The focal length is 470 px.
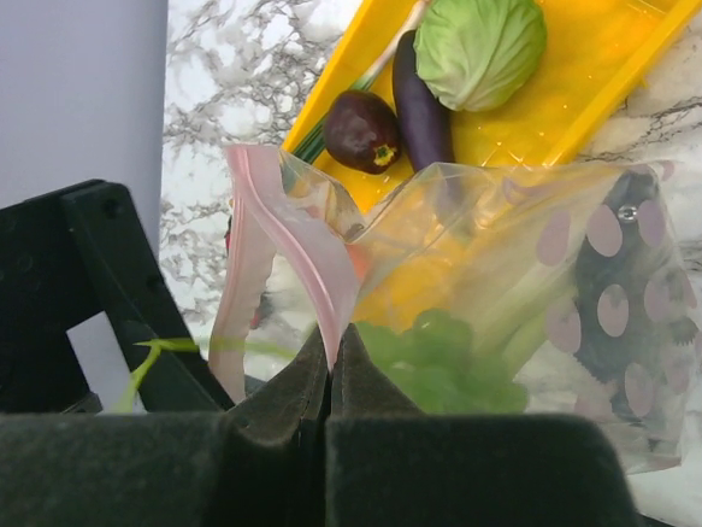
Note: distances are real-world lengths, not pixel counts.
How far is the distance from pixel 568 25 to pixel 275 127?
0.358 m

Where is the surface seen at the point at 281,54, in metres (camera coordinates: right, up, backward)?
(-0.089, 0.265, -0.603)

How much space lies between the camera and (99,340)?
795 mm

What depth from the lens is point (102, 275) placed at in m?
0.175

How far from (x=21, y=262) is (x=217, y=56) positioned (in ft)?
1.985

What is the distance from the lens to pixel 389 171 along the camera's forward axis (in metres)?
0.494

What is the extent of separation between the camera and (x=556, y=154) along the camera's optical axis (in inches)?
13.36

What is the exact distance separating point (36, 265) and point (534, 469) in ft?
0.621

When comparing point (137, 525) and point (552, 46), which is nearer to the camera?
point (137, 525)

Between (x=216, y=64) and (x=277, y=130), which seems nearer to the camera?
(x=277, y=130)

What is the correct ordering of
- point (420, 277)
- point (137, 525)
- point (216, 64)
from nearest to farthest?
point (137, 525), point (420, 277), point (216, 64)

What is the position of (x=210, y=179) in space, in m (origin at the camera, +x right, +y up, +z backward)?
(-0.207, 0.124, -0.698)

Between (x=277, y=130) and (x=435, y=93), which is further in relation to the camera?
(x=277, y=130)

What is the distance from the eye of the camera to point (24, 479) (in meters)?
0.031

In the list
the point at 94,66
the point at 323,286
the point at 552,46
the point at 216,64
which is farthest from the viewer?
the point at 94,66

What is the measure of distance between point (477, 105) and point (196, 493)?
0.396 meters

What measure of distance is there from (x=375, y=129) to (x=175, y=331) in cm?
30.5

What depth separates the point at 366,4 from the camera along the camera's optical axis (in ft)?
1.440

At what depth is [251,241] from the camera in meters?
0.143

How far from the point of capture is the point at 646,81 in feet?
1.157

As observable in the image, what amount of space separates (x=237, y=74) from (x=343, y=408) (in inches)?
26.07

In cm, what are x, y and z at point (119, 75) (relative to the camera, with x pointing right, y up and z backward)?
(-37.7, 30.7, -77.4)

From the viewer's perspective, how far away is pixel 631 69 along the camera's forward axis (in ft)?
1.014
